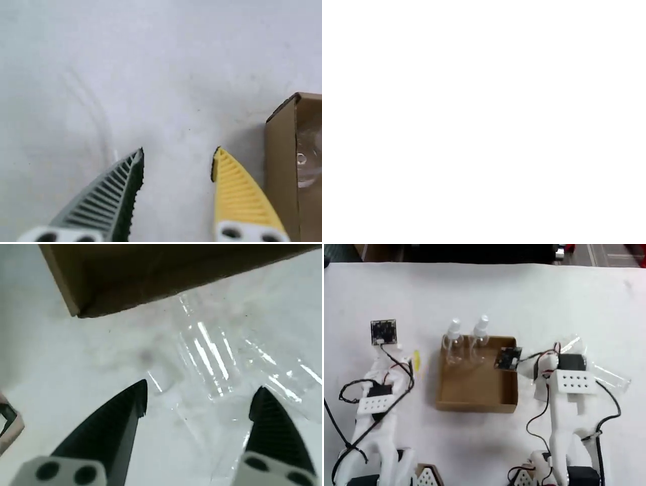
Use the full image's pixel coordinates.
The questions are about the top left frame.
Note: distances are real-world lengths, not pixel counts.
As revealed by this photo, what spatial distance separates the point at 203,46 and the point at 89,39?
118 millimetres

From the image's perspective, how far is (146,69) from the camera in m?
0.22

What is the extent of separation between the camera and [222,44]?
0.757ft

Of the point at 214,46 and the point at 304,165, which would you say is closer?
the point at 304,165

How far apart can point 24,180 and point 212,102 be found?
0.17 meters

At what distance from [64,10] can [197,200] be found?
0.792 ft

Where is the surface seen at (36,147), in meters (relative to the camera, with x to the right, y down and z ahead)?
(-0.103, 0.021, 0.188)

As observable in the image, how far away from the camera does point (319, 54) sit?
0.748ft

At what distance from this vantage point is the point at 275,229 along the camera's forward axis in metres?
0.08

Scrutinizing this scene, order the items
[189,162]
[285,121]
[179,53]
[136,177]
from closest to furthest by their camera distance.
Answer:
[136,177]
[285,121]
[189,162]
[179,53]

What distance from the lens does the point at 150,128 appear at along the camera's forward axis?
194 millimetres

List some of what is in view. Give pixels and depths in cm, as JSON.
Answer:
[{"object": "bottle", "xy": [306, 161], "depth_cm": 17.8}]

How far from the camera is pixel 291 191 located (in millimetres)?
131

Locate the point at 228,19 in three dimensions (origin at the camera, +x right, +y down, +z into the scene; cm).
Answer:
(7.3, -11.0, 24.6)

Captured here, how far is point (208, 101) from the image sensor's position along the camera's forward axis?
20.5 cm

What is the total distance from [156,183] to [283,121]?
0.10m

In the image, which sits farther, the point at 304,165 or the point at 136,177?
the point at 304,165

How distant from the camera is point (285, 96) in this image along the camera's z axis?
0.21 meters
